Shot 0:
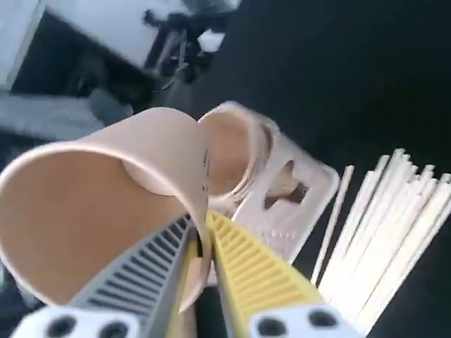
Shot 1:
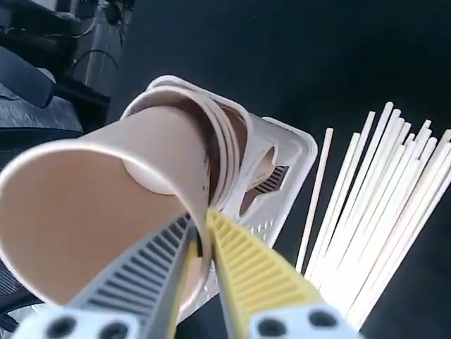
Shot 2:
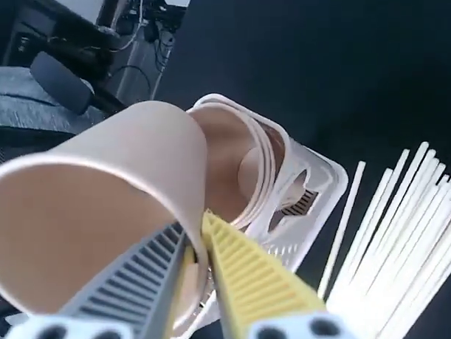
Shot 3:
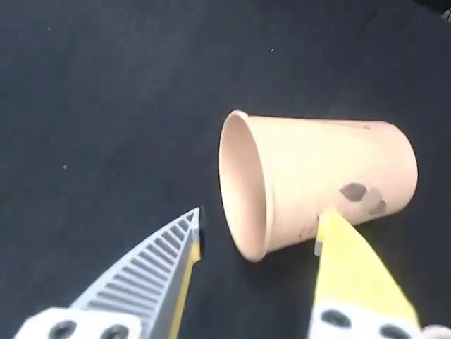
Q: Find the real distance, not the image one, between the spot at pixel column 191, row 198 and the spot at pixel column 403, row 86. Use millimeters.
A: 164 millimetres
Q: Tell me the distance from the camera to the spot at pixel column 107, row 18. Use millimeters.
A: 205 millimetres
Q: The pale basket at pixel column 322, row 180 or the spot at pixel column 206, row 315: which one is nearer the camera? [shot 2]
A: The spot at pixel column 206, row 315
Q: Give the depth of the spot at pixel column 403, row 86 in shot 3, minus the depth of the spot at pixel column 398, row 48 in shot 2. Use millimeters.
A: -88 millimetres
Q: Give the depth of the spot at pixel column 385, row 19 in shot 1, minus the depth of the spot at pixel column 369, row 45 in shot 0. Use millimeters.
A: -108 millimetres
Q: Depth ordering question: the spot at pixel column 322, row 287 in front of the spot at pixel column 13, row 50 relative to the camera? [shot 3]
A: Yes
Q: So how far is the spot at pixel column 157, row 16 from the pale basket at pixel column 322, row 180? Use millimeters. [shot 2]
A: 1138 millimetres
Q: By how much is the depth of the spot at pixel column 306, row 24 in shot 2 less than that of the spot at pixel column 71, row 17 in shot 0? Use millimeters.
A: 926 millimetres
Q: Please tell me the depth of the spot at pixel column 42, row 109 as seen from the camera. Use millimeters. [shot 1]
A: 685 millimetres
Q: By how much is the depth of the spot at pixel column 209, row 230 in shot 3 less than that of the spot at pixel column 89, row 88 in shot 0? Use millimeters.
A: 1255 millimetres
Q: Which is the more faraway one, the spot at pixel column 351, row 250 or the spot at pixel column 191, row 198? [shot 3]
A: The spot at pixel column 191, row 198
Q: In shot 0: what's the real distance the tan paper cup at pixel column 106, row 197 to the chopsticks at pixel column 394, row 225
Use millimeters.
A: 274 millimetres
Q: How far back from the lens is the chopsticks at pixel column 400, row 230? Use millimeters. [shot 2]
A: 285 millimetres
